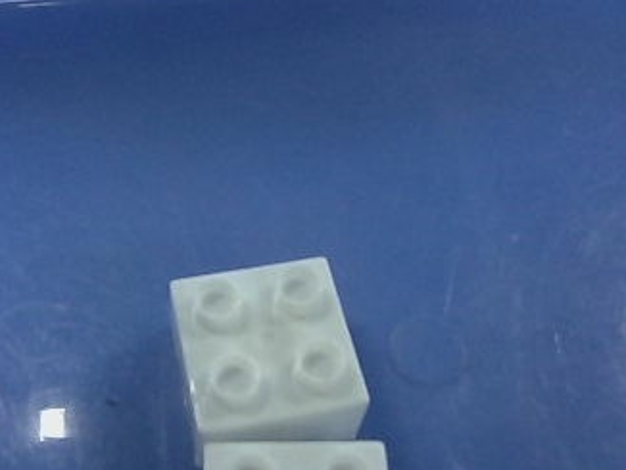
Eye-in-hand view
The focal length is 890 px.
The camera sees the surface at (0, 181) at a depth of 20.5 centimetres.
The camera is separated from the surface at (569, 137) by 23.0 centimetres.
The surface at (538, 413) appears at a camera distance of 18.8 centimetres.
The distance from the camera to the surface at (498, 148) comes out to 22.6 centimetres.
The surface at (135, 6) appears at a camera distance of 24.1 centimetres.
Seen from the camera, the surface at (269, 188) lies at a depth of 21.2 centimetres.
